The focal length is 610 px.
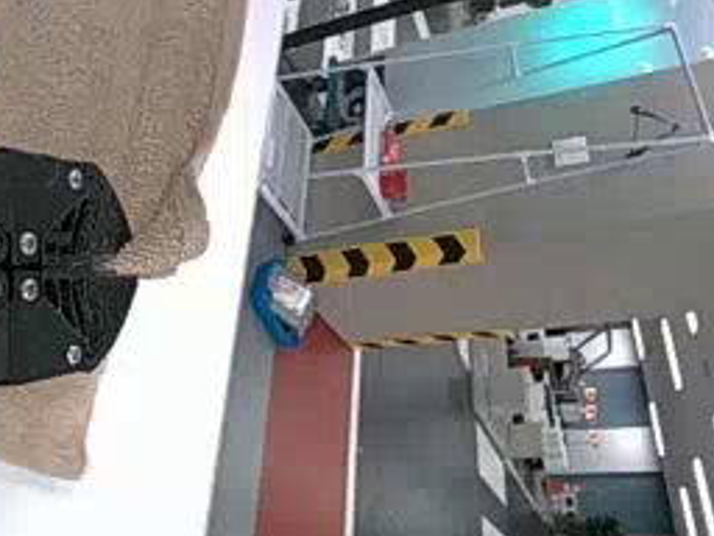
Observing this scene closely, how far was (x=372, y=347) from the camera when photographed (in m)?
3.431

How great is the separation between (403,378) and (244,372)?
85.08 inches

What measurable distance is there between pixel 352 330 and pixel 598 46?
164.8 cm

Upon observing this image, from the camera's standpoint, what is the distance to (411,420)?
13.488 feet

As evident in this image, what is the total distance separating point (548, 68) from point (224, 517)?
2087 millimetres

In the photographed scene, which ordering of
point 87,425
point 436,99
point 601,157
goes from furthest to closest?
1. point 436,99
2. point 601,157
3. point 87,425

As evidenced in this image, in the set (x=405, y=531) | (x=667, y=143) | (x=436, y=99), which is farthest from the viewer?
(x=405, y=531)

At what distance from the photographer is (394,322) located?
2812mm

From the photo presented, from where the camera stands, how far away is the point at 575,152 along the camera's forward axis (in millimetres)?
2134

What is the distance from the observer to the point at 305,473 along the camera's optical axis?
2445 millimetres

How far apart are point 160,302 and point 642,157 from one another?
2.054 m

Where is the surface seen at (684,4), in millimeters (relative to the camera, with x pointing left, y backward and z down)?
(-1393, -2592, -1123)

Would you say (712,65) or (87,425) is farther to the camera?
(712,65)

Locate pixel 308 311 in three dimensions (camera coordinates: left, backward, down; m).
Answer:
(0.190, -2.335, 0.166)

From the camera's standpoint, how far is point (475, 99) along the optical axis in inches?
102.99

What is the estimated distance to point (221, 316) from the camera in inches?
19.78

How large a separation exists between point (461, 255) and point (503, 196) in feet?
0.896

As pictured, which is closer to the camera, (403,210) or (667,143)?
(667,143)

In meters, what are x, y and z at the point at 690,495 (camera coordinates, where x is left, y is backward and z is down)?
(-5.420, -9.994, 3.704)

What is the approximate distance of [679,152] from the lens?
2109mm

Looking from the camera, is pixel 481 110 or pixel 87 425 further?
pixel 481 110

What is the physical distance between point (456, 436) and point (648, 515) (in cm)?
974.6

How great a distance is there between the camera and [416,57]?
8.306 ft
